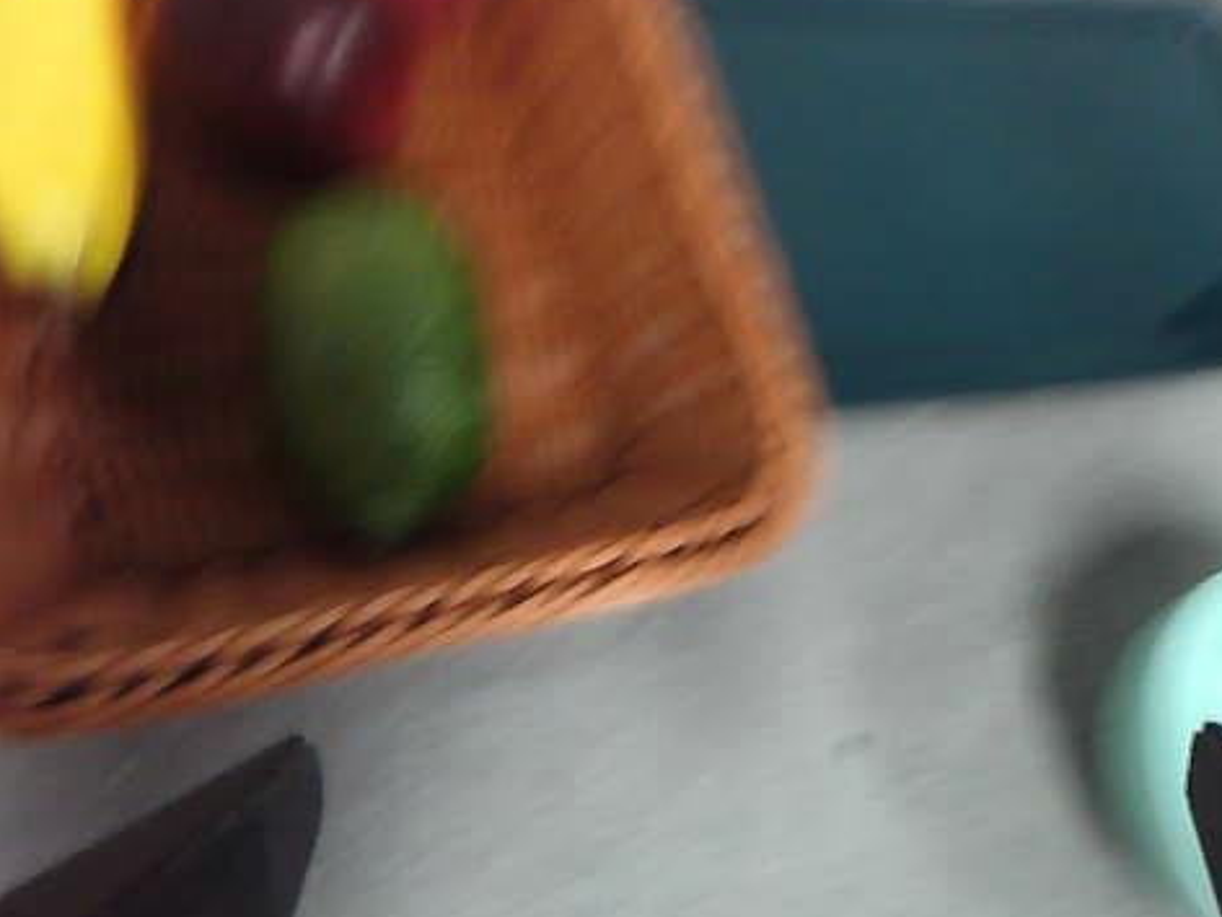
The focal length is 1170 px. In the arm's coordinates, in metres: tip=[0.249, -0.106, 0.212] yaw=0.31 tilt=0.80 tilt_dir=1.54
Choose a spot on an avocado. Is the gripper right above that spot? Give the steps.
Avocado: pixel (381, 363)
Going straight down, the gripper lands at: (515, 881)
Error right in the picture ~ -0.044 m
Error up in the picture ~ 0.101 m
Picture right, in the arm's axes = (cos(yaw), sin(yaw)) = (cos(0.31), sin(0.31)) = (0.952, 0.305)
Picture up, in the arm's axes = (-sin(yaw), cos(yaw)) = (-0.305, 0.952)
Move = error right * picture right + error up * picture up = -0.044 * (0.952, 0.305) + 0.101 * (-0.305, 0.952) = (-0.073, 0.083) m
Target = tip + move = (0.249, -0.106) + (-0.073, 0.083) = (0.176, -0.023) m
Length of the move = sqrt((-0.073)**2 + 0.083**2) = 0.111 m
Lined up (within 0.02 m)? 0.111 >= 0.02, so no
